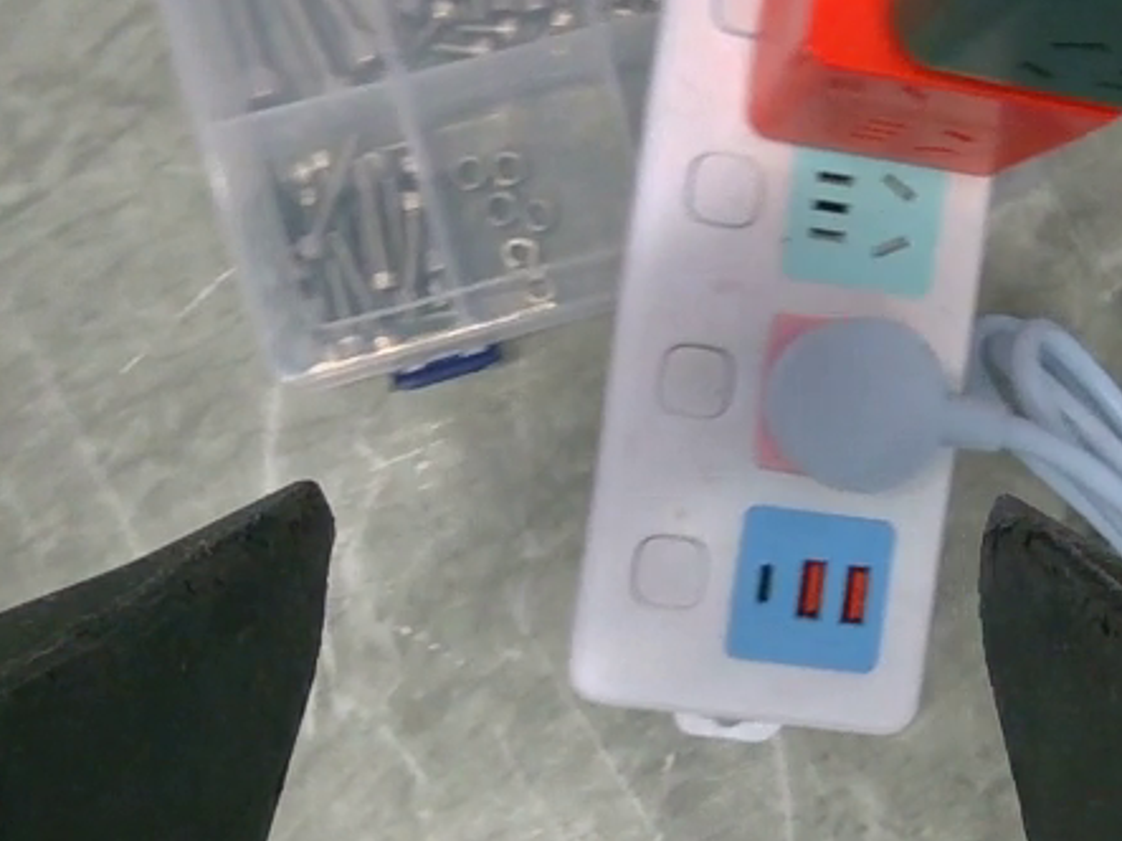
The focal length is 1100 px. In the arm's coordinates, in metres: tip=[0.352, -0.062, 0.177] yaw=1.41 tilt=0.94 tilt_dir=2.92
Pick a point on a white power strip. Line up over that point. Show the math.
White power strip: at (758, 576)
Spot straight below the gripper: (635, 482)
Offset right in the picture ~ 0.027 m
Offset up in the picture ~ -0.020 m
Picture right, in the arm's axes = (cos(yaw), sin(yaw)) = (cos(1.41), sin(1.41)) = (0.160, 0.987)
Picture up, in the arm's axes = (-sin(yaw), cos(yaw)) = (-0.987, 0.160)
Move = offset right * picture right + offset up * picture up = 0.027 * (0.160, 0.987) + (-0.020) * (-0.987, 0.160) = (0.024, 0.023) m
New position = tip + move = (0.352, -0.062) + (0.024, 0.023) = (0.376, -0.039) m
Distance to move = sqrt(0.024**2 + 0.023**2) = 0.033 m
Lined up already (within 0.02 m)? 0.033 >= 0.02, so no
